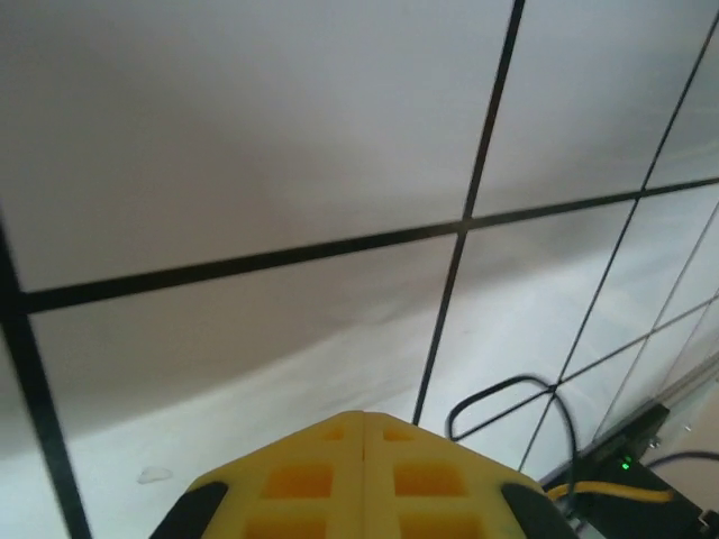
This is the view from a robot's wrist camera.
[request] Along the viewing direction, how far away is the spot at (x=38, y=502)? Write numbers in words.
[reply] Eighty-six millimetres
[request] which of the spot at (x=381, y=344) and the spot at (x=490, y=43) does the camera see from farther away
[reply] The spot at (x=381, y=344)
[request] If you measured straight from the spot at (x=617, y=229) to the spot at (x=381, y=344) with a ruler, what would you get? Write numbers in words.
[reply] One hundred seventeen millimetres
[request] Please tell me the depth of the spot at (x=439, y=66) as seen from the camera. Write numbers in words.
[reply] Ninety-two millimetres
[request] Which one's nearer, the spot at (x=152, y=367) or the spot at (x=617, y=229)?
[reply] The spot at (x=152, y=367)
